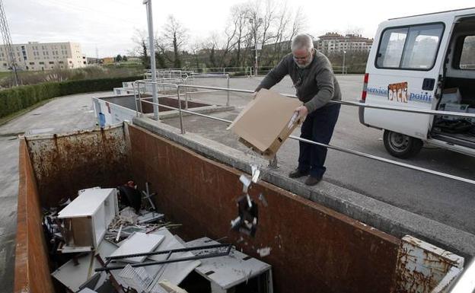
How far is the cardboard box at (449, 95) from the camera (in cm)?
517.6
